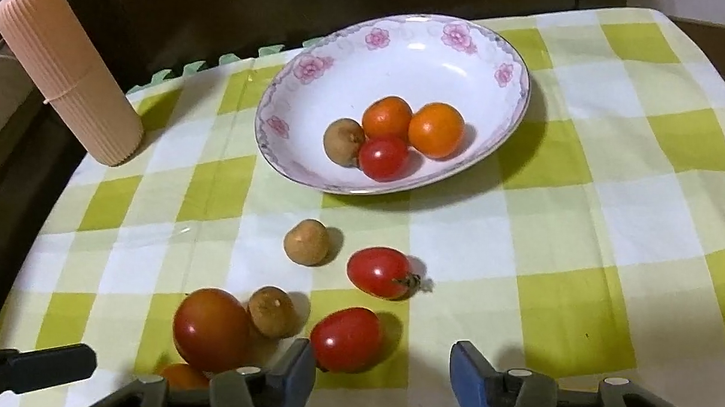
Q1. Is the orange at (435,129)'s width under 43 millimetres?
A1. Yep

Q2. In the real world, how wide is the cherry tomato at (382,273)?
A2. 1.0 inches

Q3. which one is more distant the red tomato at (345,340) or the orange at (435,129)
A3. The orange

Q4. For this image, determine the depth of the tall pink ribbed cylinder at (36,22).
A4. 8.6 inches

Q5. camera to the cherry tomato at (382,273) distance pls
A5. 8.7 inches

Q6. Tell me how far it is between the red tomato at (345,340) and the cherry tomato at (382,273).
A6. 1.5 inches

